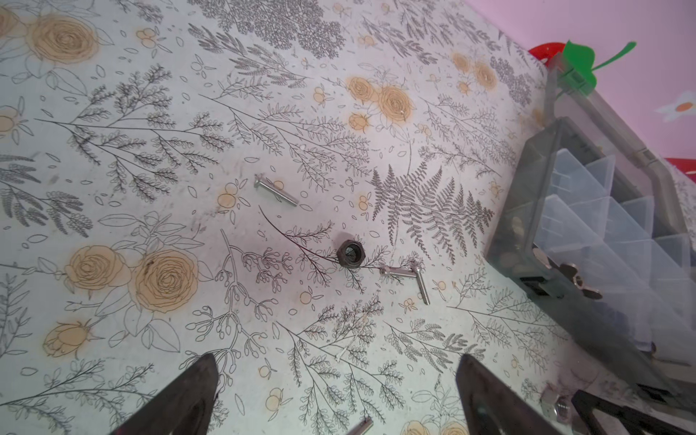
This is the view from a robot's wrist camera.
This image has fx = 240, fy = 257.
1. From the tips of the fingers, how far is it to the black nut @ column 350, row 255?
That's about 12.0 cm.
